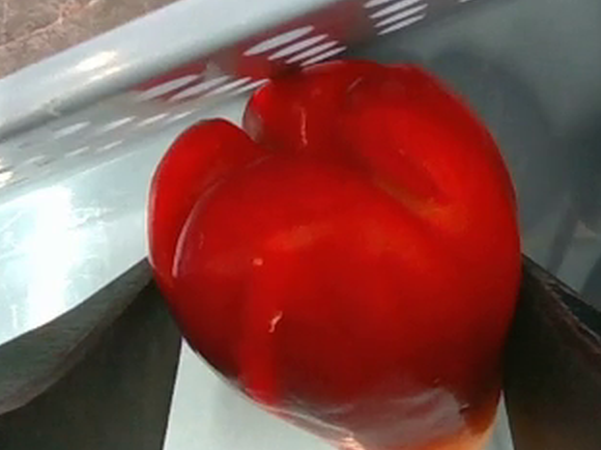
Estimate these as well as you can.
Query: Planning a pinch grasp on the glossy red pepper at [335, 250]: how wide is it?
Result: 0.056 m
Query: How far from the camera would you say the glossy red pepper at [335, 250] is?
Result: 0.101 m
